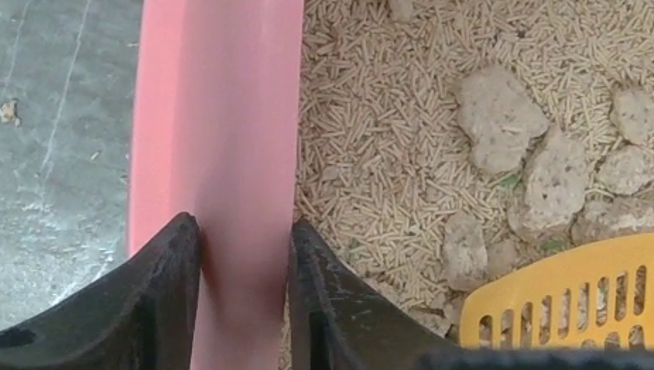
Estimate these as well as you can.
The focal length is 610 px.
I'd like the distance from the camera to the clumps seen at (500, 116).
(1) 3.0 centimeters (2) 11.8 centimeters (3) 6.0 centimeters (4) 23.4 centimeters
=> 4
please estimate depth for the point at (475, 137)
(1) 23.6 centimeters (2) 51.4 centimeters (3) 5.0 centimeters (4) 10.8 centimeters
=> 1
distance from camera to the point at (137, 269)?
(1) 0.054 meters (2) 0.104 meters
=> 2
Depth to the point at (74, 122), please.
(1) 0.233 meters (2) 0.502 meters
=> 1
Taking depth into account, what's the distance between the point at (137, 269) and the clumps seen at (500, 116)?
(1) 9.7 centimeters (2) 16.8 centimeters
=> 2
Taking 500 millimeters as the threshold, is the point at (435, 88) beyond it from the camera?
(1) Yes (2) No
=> 2
